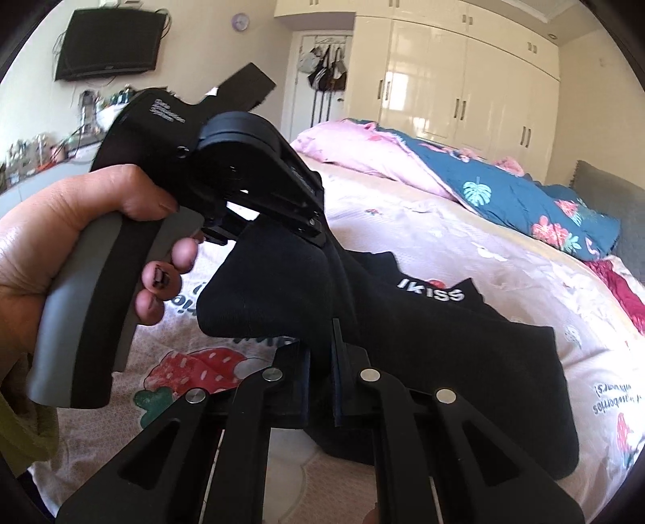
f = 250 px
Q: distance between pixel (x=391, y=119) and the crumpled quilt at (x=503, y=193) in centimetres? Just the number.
188.3
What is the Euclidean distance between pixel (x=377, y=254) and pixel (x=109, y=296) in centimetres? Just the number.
31.0
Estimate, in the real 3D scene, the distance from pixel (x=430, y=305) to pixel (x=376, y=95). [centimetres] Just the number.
257.5
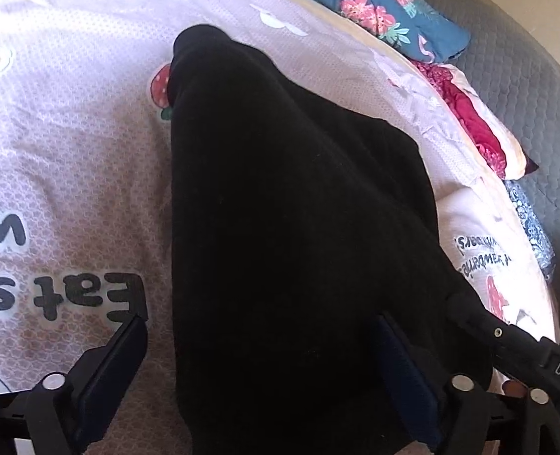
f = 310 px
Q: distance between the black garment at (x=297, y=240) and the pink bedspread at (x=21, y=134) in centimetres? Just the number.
15.6
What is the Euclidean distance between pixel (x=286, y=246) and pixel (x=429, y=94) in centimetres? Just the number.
67.2
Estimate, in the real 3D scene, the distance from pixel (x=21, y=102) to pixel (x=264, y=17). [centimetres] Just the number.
32.3
